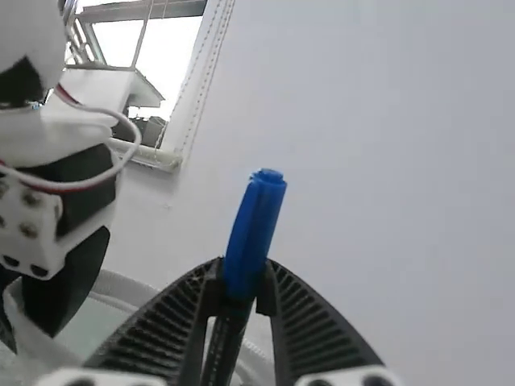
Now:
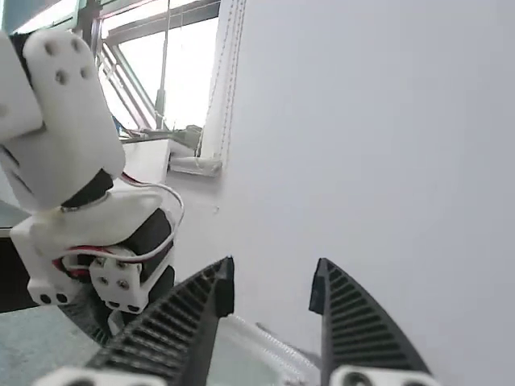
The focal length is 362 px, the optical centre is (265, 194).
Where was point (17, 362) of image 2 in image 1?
out of view
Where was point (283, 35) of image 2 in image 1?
[269, 38]
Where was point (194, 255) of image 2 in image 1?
[133, 256]
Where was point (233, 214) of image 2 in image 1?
[185, 216]
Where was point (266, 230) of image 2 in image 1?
[219, 237]
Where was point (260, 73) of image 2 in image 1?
[239, 72]
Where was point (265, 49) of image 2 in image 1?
[248, 49]
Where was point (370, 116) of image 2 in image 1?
[347, 132]
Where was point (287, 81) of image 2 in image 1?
[266, 85]
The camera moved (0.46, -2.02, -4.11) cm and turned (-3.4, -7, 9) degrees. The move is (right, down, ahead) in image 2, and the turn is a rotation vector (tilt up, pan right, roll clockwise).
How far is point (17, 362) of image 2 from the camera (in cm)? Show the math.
Same point in image 1: out of view, so can't triangulate
Depth ≈ 40.4 cm
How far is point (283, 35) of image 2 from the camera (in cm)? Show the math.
Same point in image 1: (269, 38)
Lens distortion: small
With the camera's turn undone = (269, 38) rotated by (3.4, 7, -9) degrees = (287, 9)
Parallax in y = 9 − 35 = -26 px
Pixels from centre = 9 − 194 = -185 px
Depth = (focal length × move down − pixels from centre × move ahead) / parallax = (362 × (-2.02) − (-185) × (-4.11)) / (-26) = (-731.24 − 760.35) / (-26) = -1491.59 / (-26) = 57.4 cm
